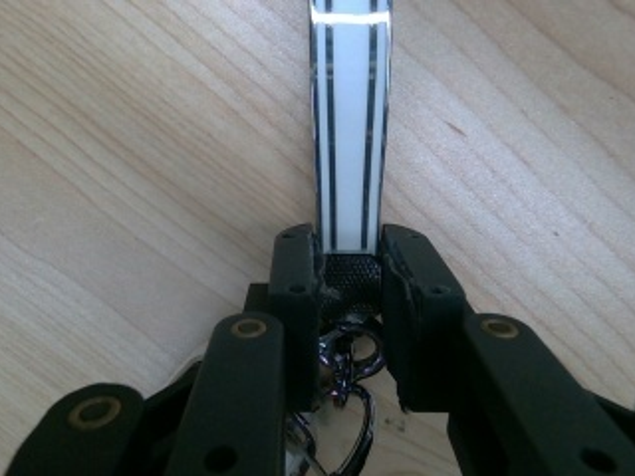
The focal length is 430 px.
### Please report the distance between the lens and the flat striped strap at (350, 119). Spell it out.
eight centimetres

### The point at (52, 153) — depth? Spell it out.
eleven centimetres

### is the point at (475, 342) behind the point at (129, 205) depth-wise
no

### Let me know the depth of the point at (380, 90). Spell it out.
eight centimetres

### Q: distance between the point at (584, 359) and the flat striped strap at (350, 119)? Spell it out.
nine centimetres

